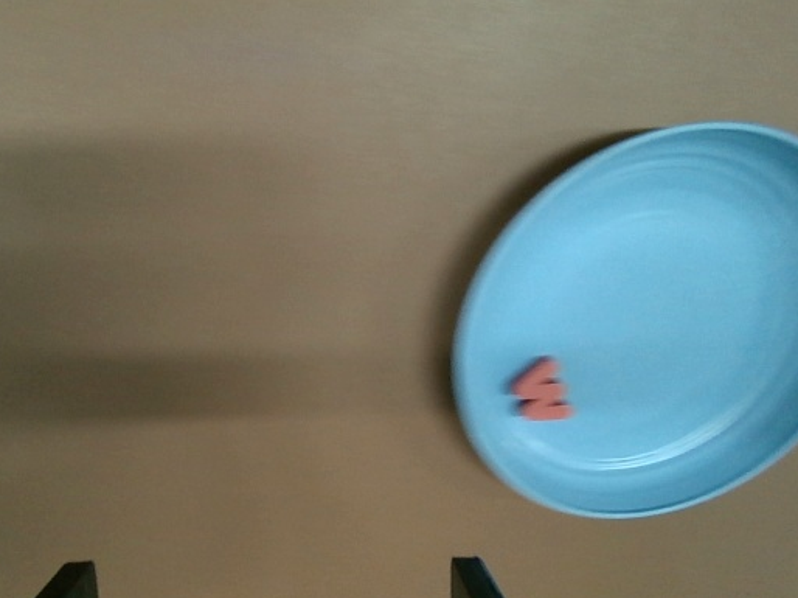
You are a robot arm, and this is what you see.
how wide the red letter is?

0.024 m

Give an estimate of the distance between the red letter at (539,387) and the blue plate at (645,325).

0.060 m

